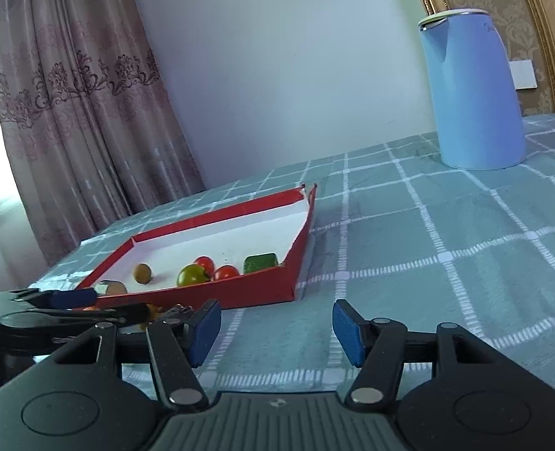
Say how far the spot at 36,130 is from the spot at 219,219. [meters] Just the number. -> 1.016
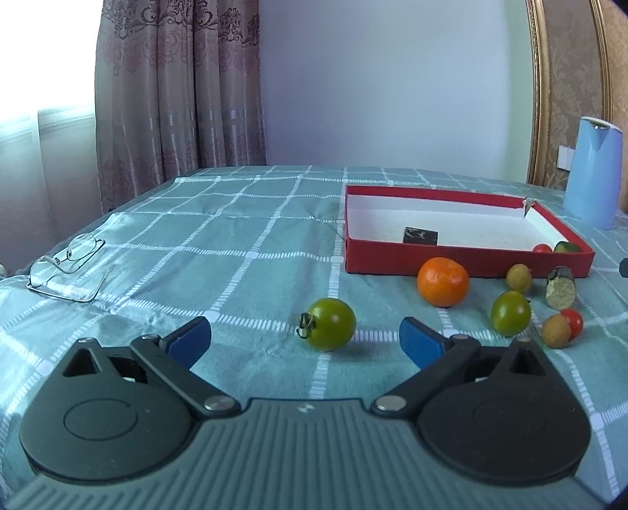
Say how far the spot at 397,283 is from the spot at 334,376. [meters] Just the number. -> 0.120
